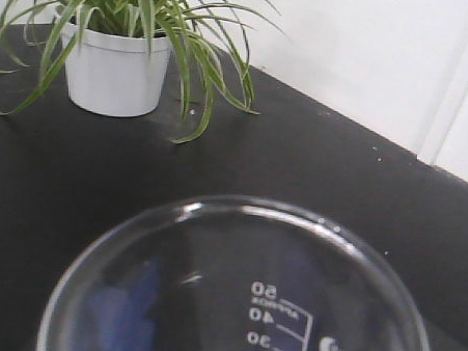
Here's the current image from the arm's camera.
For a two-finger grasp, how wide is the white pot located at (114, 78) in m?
0.147
